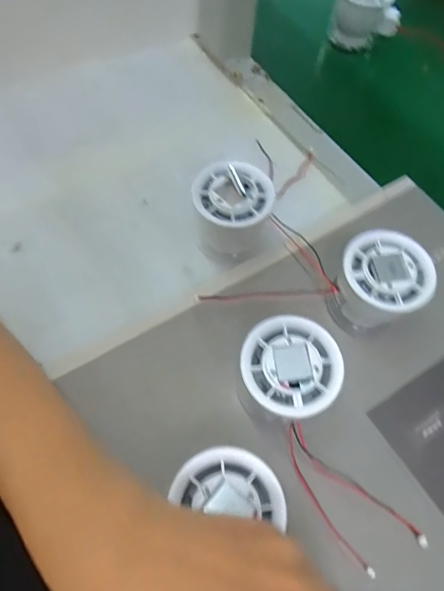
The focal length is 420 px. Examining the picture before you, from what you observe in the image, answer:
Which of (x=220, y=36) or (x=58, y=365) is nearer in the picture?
(x=58, y=365)

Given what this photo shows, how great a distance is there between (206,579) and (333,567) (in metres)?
0.114

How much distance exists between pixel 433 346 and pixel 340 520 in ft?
0.453

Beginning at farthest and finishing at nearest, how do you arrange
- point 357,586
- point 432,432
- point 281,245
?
point 281,245, point 432,432, point 357,586

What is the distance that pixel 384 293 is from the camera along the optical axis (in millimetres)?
262

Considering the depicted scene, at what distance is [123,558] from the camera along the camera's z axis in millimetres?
163

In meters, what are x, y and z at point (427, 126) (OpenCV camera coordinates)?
(0.268, -0.220, 0.546)

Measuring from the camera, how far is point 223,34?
43.0 centimetres

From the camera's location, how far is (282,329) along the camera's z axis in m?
0.248

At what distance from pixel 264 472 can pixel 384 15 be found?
1.591 feet

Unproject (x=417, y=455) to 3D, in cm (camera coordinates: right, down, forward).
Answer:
(12.6, 10.3, 26.9)

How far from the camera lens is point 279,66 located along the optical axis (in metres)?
0.579

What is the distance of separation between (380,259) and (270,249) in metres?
0.089

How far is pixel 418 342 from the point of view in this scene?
0.302 m

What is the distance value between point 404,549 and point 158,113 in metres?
0.471

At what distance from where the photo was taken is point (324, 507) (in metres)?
0.247

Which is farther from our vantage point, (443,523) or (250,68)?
(250,68)

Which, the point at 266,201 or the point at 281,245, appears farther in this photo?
the point at 281,245

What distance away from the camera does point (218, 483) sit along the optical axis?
20.8cm

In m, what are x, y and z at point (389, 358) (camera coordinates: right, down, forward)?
(0.118, 0.044, 0.296)

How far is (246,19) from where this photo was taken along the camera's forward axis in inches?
16.33

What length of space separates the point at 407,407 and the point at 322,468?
0.075 meters

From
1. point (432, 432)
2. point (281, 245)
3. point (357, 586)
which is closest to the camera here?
point (357, 586)
